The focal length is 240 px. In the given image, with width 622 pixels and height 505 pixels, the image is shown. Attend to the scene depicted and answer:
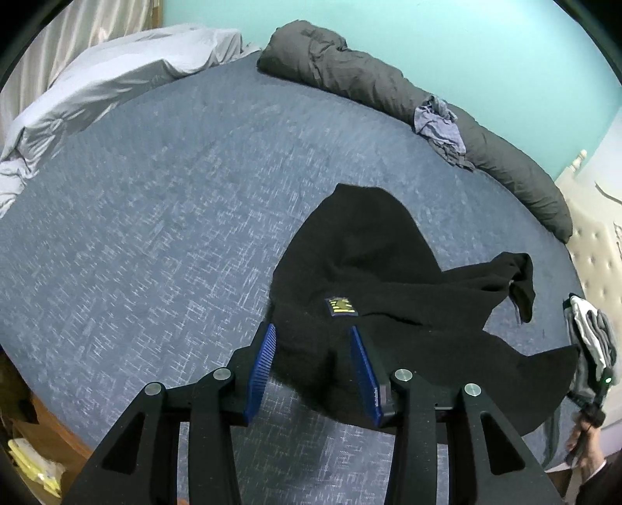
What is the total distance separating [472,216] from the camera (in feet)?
1.752

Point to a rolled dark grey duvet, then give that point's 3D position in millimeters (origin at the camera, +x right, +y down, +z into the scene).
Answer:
(349, 65), at (133, -698, 619)

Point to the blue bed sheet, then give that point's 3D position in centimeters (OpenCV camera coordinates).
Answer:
[175,218], at (-17.4, -5.7, 26.4)

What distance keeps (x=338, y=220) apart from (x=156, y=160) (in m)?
0.311

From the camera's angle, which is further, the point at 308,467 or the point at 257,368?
the point at 308,467

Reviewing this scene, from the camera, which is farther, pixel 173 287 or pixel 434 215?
pixel 434 215

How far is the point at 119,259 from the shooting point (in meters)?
0.209

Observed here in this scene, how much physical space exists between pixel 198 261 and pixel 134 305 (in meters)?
0.089

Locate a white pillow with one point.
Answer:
(96,84)

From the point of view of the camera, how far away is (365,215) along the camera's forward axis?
32.8cm

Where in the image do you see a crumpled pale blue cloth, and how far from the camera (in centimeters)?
(439, 124), 67.5 centimeters

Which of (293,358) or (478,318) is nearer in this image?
(293,358)

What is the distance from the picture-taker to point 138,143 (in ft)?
1.022

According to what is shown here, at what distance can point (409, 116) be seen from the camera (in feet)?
2.269

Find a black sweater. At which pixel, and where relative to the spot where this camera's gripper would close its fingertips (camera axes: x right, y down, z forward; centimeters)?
[372,280], offset (7.7, -1.2, 16.4)

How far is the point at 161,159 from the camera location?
30.9 centimetres

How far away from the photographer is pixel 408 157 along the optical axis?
1.871 ft

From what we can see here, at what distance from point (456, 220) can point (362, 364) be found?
529 mm

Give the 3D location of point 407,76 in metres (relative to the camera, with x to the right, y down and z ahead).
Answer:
(0.471, -0.910, 0.826)

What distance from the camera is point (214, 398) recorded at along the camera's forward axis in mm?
65

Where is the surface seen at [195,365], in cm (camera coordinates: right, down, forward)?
(-10.9, 9.7, 19.0)

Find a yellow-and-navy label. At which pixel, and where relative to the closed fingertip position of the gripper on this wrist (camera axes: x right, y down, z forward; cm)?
[339, 306], offset (3.0, 1.2, 12.4)
